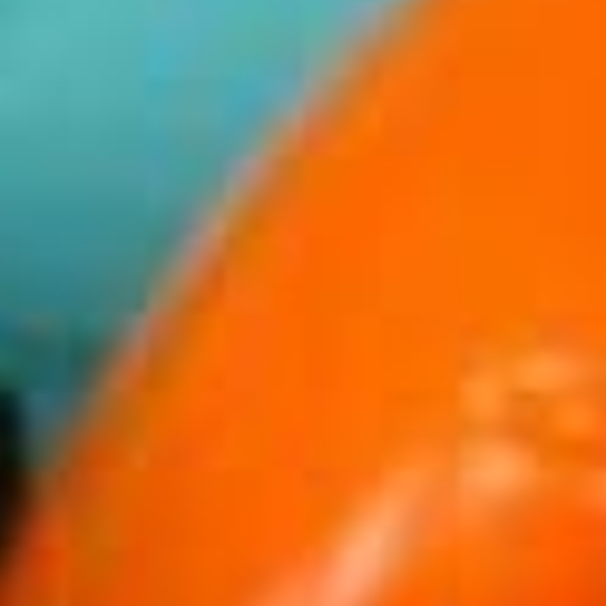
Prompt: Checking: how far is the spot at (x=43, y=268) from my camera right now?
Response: About 12.8cm.

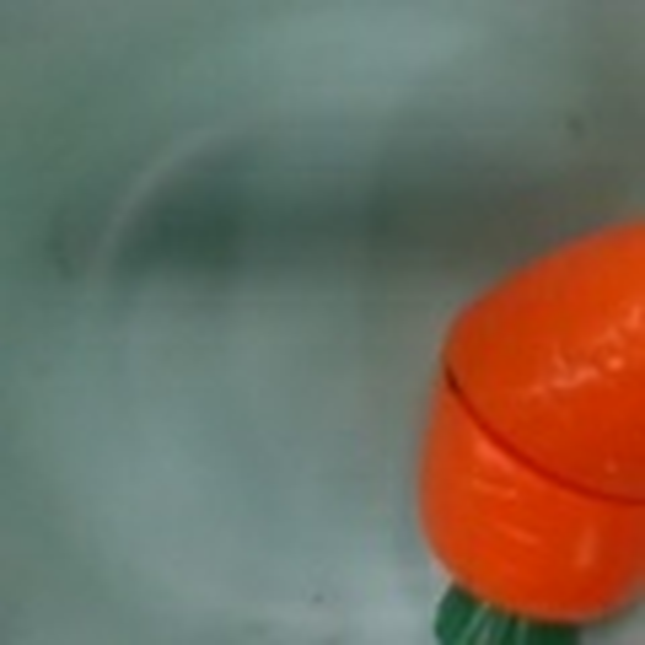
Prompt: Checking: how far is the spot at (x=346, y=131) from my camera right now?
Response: About 11.8cm.

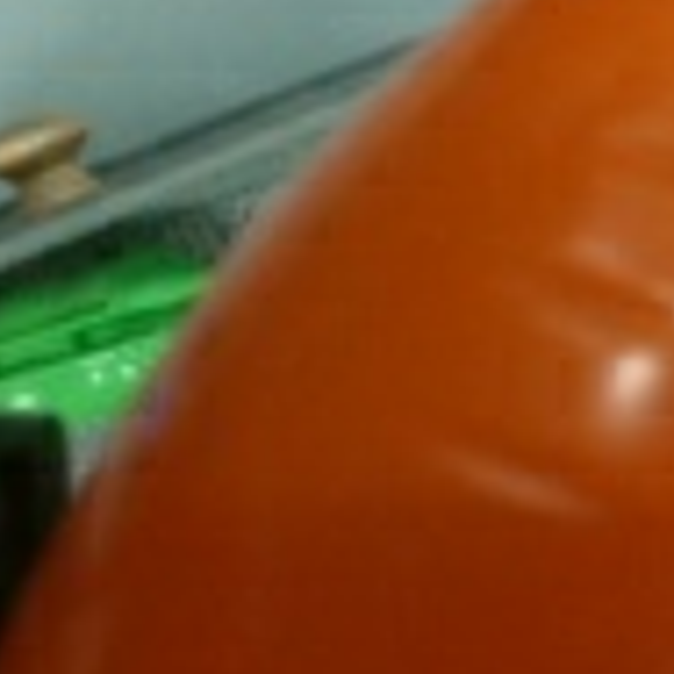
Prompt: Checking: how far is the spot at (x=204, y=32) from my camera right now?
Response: About 32.0cm.

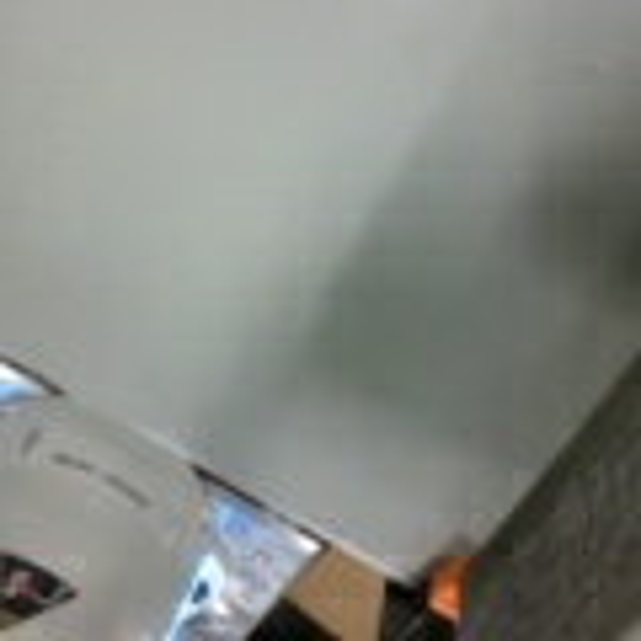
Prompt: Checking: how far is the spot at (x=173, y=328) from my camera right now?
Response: About 27.5cm.

